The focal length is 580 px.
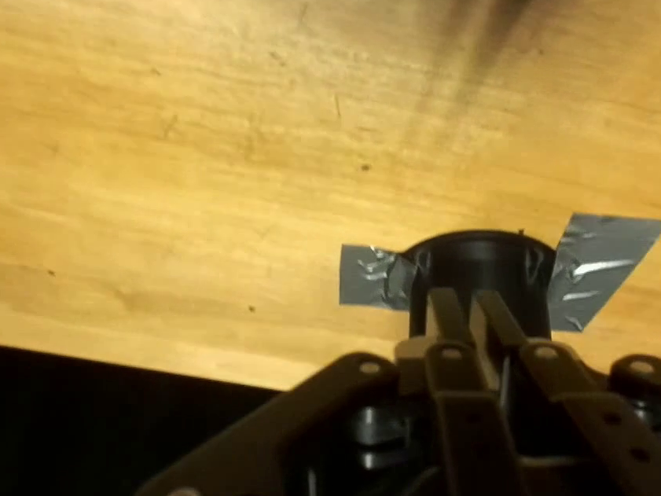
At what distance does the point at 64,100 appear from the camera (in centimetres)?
26.0

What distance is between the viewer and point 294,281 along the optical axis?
1.214 ft

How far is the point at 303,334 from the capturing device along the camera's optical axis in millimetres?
431

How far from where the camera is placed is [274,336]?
17.25 inches

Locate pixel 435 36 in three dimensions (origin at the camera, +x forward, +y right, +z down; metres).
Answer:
(0.211, 0.039, -0.078)

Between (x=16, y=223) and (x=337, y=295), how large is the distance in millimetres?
196

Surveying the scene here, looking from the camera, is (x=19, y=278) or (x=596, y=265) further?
(x=19, y=278)

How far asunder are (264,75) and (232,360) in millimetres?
303

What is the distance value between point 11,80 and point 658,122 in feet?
0.897

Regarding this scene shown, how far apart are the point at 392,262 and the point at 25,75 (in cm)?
20.4

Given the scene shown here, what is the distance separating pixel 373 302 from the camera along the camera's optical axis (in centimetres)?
38.3

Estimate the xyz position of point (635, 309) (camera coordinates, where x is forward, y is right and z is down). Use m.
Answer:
(0.356, 0.193, 0.039)

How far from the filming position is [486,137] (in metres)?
0.250

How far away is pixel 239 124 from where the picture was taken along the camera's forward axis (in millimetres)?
260

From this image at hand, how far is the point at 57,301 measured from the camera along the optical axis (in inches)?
16.75

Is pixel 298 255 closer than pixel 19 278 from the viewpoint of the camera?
Yes

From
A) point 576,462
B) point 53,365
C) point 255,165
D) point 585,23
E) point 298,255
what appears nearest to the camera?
point 576,462

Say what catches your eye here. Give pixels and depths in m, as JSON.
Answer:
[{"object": "holder", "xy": [480, 266], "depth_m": 0.307}]
